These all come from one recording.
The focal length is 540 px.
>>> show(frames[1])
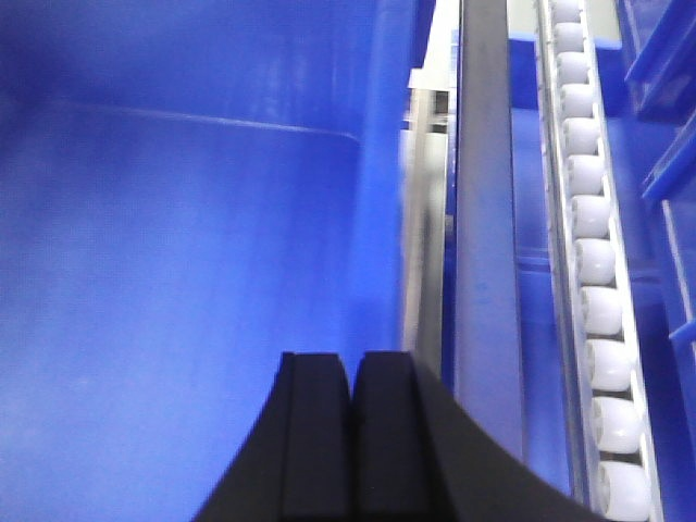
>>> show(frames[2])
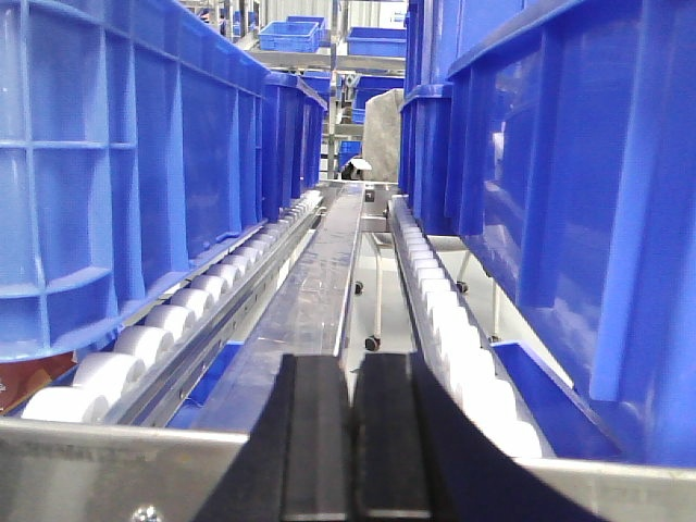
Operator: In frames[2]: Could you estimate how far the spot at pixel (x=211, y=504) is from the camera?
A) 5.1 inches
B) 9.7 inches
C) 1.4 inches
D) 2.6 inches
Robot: D)
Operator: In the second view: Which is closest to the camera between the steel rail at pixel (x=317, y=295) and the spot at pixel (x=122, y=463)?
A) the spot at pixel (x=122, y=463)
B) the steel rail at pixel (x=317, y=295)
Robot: A)
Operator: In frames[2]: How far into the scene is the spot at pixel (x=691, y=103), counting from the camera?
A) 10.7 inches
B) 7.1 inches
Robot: B)
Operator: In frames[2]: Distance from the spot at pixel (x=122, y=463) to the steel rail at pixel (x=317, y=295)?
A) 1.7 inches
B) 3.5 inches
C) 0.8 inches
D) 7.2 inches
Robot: D)
